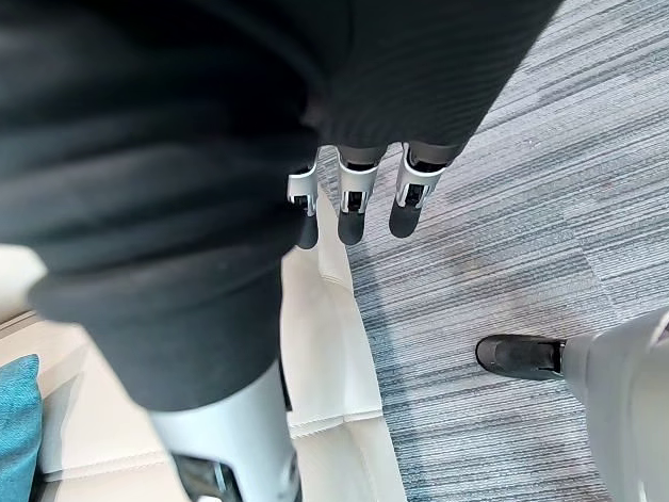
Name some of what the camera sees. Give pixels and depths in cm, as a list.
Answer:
- blue cushion (10,421): 27.6 cm

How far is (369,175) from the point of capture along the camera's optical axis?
0.515 feet

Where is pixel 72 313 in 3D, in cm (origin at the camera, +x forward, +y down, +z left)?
(5.1, 1.0, 4.3)

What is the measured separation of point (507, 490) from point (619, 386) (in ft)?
1.218

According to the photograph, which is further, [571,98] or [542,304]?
[571,98]

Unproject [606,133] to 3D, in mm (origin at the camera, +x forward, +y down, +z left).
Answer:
(590, -208, -485)

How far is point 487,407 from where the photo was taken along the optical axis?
533 mm

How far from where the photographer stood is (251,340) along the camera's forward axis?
0.211 ft

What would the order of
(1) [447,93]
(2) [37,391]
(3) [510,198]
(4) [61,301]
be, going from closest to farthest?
(4) [61,301] → (1) [447,93] → (2) [37,391] → (3) [510,198]

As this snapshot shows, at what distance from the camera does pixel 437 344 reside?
0.583 metres

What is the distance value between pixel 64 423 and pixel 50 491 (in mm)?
62

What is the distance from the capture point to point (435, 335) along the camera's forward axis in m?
0.589

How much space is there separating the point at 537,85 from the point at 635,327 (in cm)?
57.3

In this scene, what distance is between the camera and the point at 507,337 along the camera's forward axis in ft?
1.727

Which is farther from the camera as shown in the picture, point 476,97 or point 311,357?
point 311,357

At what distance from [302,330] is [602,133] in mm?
645

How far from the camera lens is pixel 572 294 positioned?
0.536 metres

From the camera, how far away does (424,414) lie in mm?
559
